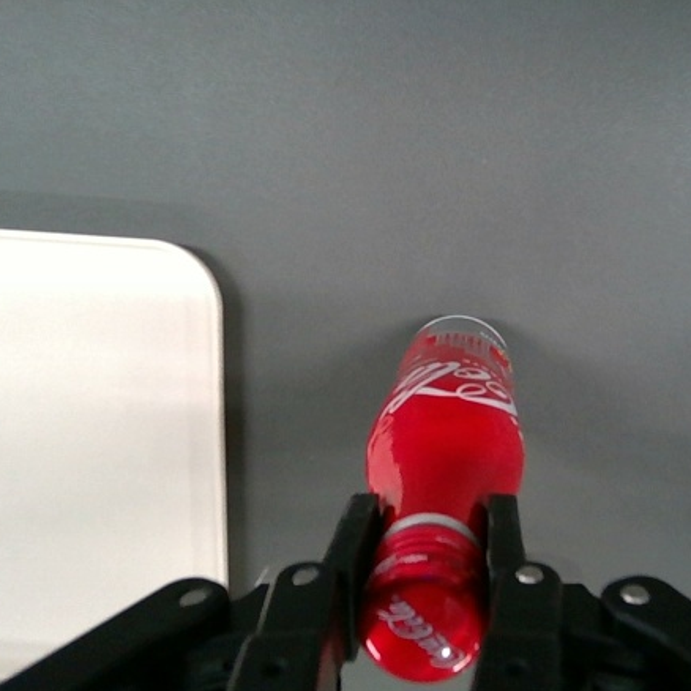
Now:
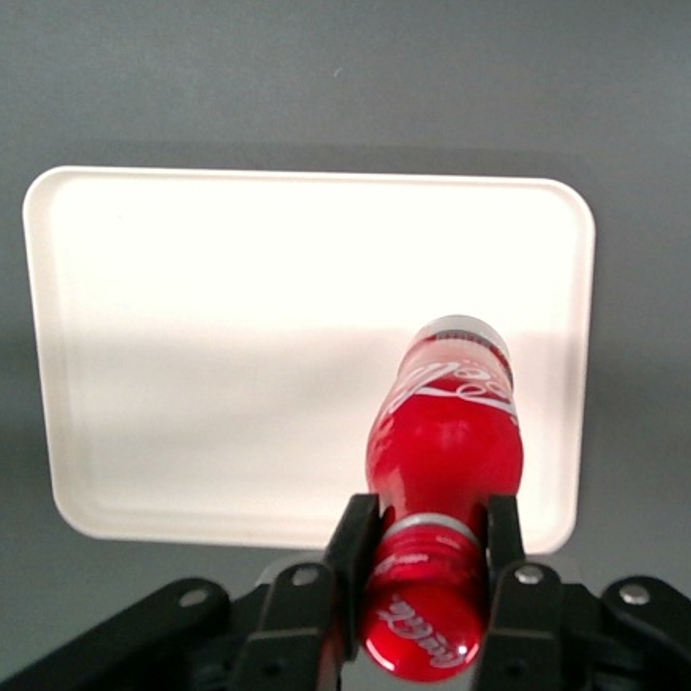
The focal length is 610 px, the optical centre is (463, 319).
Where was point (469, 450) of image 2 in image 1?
moved
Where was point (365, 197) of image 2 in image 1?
out of view
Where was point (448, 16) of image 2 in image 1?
[21, 20]
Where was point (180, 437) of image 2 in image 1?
out of view
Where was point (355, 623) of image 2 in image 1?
on the gripper
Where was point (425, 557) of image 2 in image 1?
moved
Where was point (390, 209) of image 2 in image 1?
out of view
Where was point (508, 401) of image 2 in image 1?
moved
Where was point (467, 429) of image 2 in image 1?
moved
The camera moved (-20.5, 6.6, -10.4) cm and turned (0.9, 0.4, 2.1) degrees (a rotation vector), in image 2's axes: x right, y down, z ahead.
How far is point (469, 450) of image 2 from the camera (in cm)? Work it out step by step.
In image 1: it moved, so can't triangulate
Depth by eye ≈ 18.1 cm
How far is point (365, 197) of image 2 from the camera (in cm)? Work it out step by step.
In image 1: out of view, so can't triangulate
Depth by eye ≈ 40.4 cm
